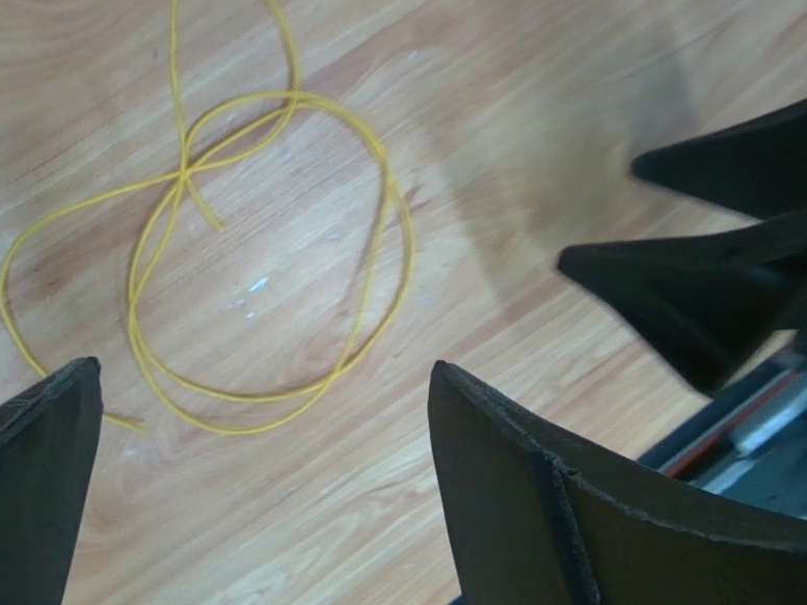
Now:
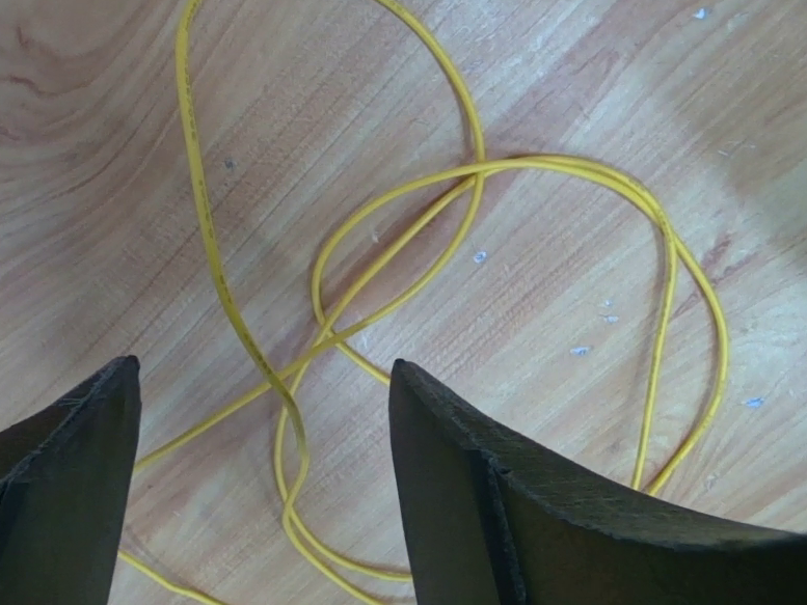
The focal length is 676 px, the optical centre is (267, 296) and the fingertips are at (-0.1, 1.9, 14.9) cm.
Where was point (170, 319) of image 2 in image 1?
[89, 143]
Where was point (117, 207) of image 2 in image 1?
[78, 57]
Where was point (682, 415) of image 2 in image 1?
[385, 299]
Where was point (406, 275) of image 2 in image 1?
[241, 153]
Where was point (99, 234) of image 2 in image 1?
[60, 71]
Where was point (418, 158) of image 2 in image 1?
[263, 84]
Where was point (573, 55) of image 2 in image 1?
[352, 54]
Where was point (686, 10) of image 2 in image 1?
[406, 50]
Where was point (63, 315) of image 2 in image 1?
[18, 120]
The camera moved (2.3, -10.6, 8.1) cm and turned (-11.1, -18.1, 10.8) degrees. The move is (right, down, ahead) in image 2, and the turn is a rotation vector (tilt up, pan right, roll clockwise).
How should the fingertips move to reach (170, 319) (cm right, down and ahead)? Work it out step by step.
Match in image 1: (89, 143)
Lens distortion: small
With the camera's turn undone = (89, 143) rotated by (11.1, 18.1, -10.8) degrees = (263, 24)
Shift in y = 24 − 319 = -295 px
Pixels from centre = 24 − 296 = -272 px
Depth = (focal length × move down − pixels from centre × move ahead) ÷ shift = (676 × (-10.6) − (-272) × 8.1) ÷ (-295) = (-7165.6 − (-2203.2)) ÷ (-295) = -4962.4 ÷ (-295) = 16.8 cm
Right of the camera = (x − centre x) × depth ÷ focal length = (170 − 267) × 16.8 ÷ 676 = -2.4 cm
Down from the camera = (y − centre y) × depth ÷ focal length = (319 − 296) × 16.8 ÷ 676 = 0.6 cm
Offset = (right, down, depth) − fingertips = (-2.4, 0.6, 16.8) − (-0.1, 1.9, 14.9) = (-2.3, -1.3, 1.9) cm
Between the fingers? no
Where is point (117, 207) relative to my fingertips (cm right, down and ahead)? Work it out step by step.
Match in image 1: (78, 57)
Lens distortion: small
With the camera's turn undone = (78, 57) rotated by (11.1, 18.1, -10.8) degrees = (234, -64)
Shift in y = -64 − 207 = -271 px
Pixels from centre = -64 − 296 = -360 px
Depth = (focal length × move down − pixels from centre × move ahead) ÷ shift = (676 × (-10.6) − (-360) × 8.1) ÷ (-271) = (-7165.6 − (-2916)) ÷ (-271) = -4249.6 ÷ (-271) = 15.7 cm
Right of the camera = (x − centre x) × depth ÷ focal length = (117 − 267) × 15.7 ÷ 676 = -3.5 cm
Down from the camera = (y − centre y) × depth ÷ focal length = (207 − 296) × 15.7 ÷ 676 = -2.1 cm
Offset = (right, down, depth) − fingertips = (-3.5, -2.1, 15.7) − (-0.1, 1.9, 14.9) = (-3.4, -4.0, 0.8) cm
Between the fingers? no
